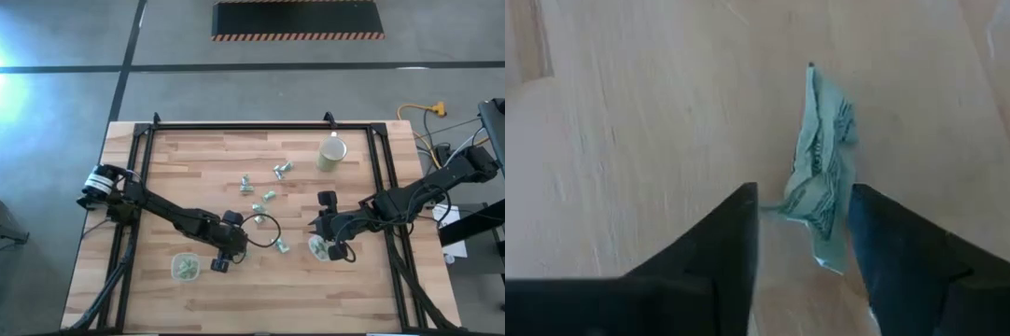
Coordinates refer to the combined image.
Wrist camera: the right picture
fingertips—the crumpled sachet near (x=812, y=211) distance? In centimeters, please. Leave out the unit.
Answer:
0.7
